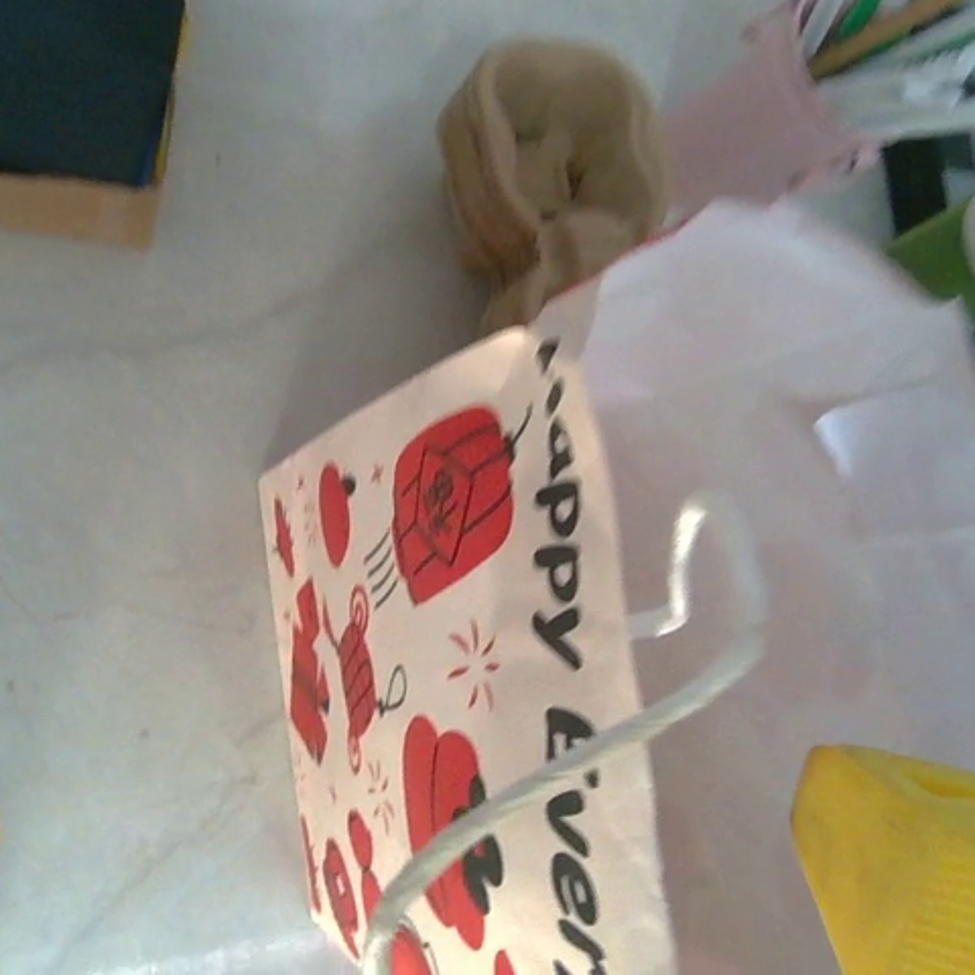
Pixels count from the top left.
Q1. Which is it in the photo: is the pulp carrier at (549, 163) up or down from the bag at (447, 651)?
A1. Up

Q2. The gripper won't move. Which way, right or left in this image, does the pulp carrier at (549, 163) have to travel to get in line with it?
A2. Left

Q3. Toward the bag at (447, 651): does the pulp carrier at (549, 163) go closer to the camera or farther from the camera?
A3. Closer

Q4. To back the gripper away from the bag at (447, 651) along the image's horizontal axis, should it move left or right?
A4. Left

